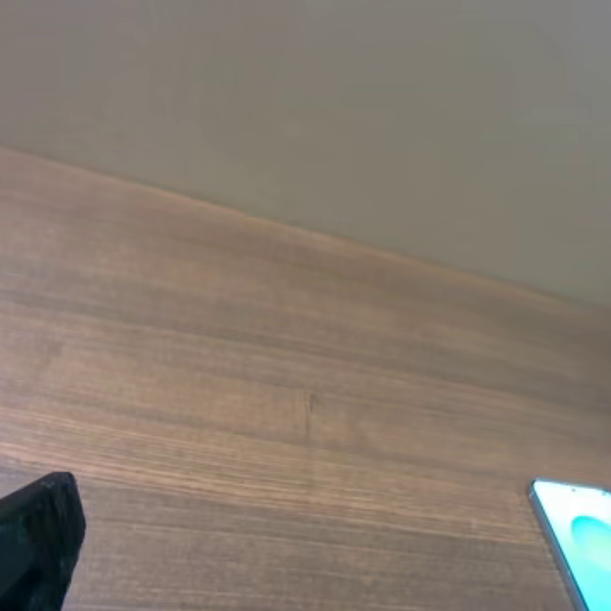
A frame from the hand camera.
(1) Looking down from my wrist, is the phone at (574, 508) off to my left? Write 1 for yes and 0 for no.
Solution: 0
(2) if the hand moves 8 cm straight ahead, does it still fall short of the phone at (574, 508)
Write 1 for yes and 0 for no.
Solution: 1
